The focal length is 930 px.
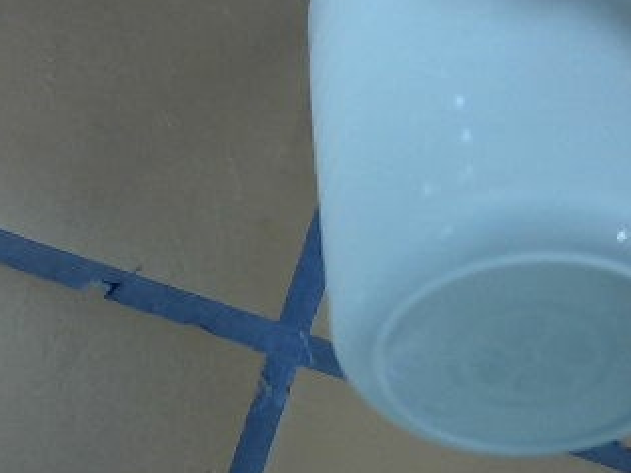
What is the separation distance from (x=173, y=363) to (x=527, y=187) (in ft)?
0.612

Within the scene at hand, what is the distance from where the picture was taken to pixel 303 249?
280mm

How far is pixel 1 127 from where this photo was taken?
0.287 m

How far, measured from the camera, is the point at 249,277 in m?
0.282

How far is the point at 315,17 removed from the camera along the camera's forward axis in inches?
6.84

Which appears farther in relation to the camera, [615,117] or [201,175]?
[201,175]

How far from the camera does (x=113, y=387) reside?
0.940ft

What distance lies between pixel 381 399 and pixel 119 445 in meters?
0.169

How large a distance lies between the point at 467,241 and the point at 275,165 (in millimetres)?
166

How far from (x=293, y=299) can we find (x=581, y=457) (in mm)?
100

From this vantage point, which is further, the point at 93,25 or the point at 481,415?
the point at 93,25

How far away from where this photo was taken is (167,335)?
285 millimetres

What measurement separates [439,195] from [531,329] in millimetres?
22

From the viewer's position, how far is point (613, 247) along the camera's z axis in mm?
115

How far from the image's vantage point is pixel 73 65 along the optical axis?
0.284 meters

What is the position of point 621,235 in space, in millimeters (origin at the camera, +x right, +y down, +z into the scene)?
(39, 0, 115)

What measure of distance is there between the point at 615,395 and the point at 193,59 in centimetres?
18.5

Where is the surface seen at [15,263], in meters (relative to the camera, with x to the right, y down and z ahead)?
(-0.090, 0.008, 0.287)

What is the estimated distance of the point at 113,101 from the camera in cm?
28.4

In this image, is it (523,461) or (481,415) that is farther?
(523,461)

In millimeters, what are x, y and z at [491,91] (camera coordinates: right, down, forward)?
(24, -20, 128)
